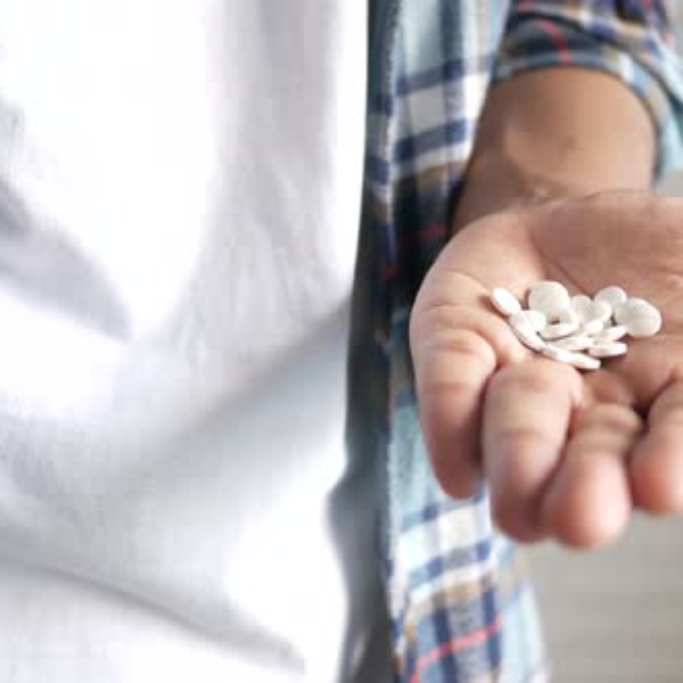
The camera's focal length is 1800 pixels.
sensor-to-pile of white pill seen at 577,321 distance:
20.5 inches
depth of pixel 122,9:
20.8 inches
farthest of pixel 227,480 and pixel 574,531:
Pixel 227,480
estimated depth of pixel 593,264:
21.0 inches
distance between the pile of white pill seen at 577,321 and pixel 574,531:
4.8 inches
